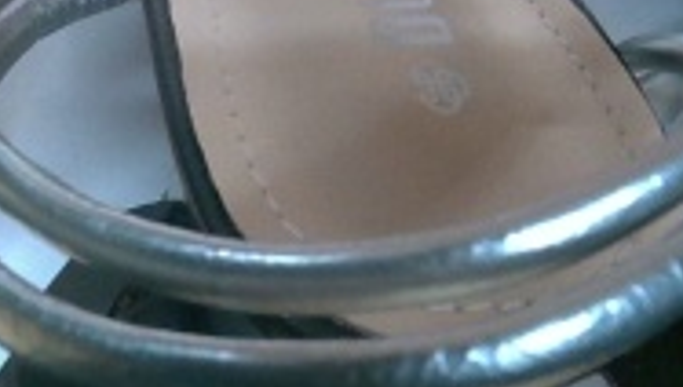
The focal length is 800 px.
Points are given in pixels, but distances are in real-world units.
est. distance the spot at x=418, y=107 to the spot at x=531, y=96 - 1.2 centimeters
lens-to-spot at x=144, y=242 distance - 6.4 centimeters
camera depth of the spot at x=567, y=115 - 8.1 centimeters
lens-to-spot at x=429, y=82 distance - 8.5 centimeters
estimated depth of the spot at x=38, y=352 - 6.4 centimeters
depth at the spot at x=531, y=96 - 8.3 centimeters
range to the spot at x=158, y=173 - 13.1 centimeters
distance from the spot at x=429, y=82 to the spot at x=38, y=352 - 4.7 centimeters
